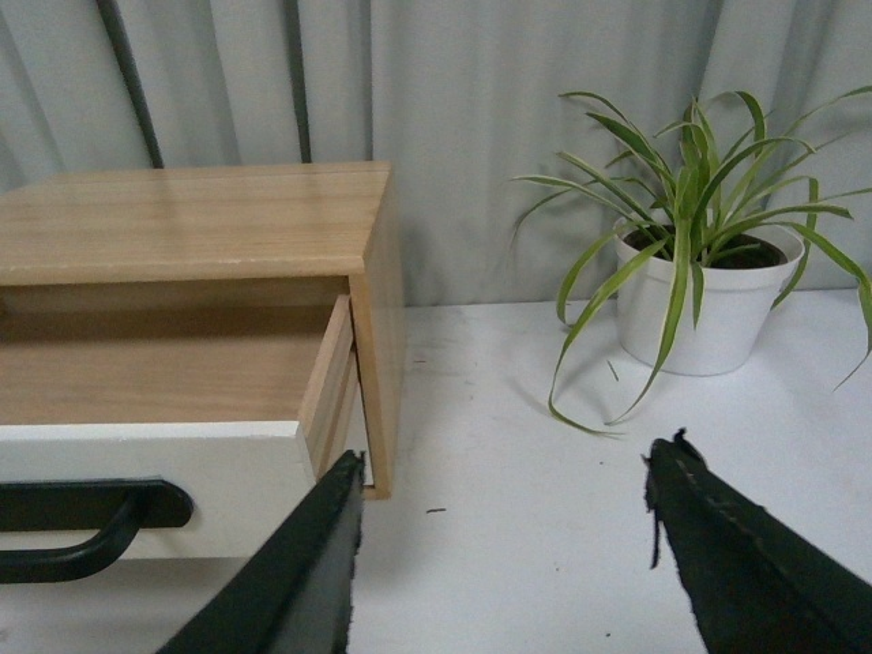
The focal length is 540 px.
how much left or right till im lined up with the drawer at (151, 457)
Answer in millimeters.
left: 126
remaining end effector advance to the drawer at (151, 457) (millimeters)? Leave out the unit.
91
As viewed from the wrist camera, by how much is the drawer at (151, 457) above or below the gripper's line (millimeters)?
down: 86
